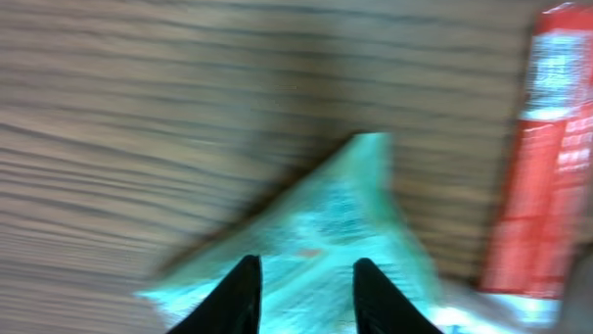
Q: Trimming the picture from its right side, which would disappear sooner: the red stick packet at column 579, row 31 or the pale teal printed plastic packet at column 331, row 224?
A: the red stick packet
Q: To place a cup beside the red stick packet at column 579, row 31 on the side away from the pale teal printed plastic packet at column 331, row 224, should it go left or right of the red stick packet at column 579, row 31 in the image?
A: right
